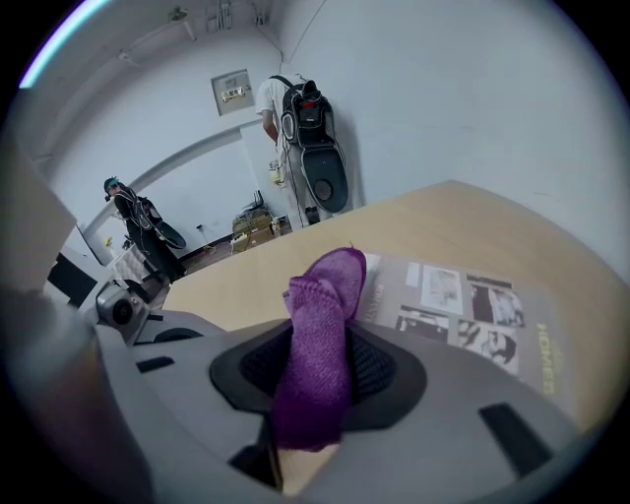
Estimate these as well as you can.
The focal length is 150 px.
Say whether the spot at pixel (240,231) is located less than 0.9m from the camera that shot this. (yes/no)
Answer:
no
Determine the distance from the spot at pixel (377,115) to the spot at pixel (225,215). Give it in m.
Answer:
roughly 2.26m
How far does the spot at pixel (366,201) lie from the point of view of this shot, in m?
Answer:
Around 1.18m.
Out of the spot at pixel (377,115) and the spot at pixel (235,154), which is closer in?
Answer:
the spot at pixel (377,115)
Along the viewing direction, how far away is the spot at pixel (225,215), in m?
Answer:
2.05m.
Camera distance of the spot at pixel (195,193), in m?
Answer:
Depth: 1.73m.
